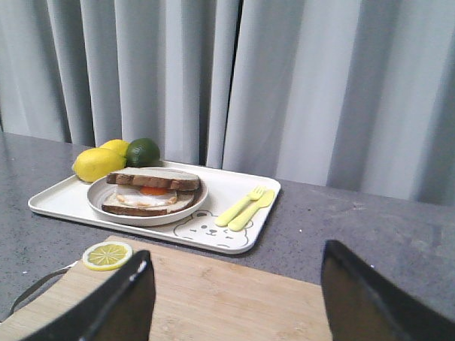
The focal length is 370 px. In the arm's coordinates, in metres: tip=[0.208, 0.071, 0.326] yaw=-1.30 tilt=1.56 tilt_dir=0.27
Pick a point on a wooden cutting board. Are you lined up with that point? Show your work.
Wooden cutting board: pixel (219, 309)
Going straight down, the gripper lands: below the image
Offset right in the image ≈ -0.016 m
Offset up in the image ≈ 0.214 m
Image right, in the arm's axes = (cos(yaw), sin(yaw)) = (cos(-1.30), sin(-1.30)) = (0.267, -0.964)
Image up, in the arm's axes = (-sin(yaw), cos(yaw)) = (0.964, 0.267)
Move = offset right × image right + offset up × image up = -0.016 × (0.267, -0.964) + 0.214 × (0.964, 0.267) = (0.202, 0.073) m
New position = tip + move = (0.208, 0.071) + (0.202, 0.073) = (0.410, 0.144) m
Length of the move = √(0.202² + 0.073²) = 0.215 m
Lined up (within 0.02 m)? 0.215 ≥ 0.02, so no
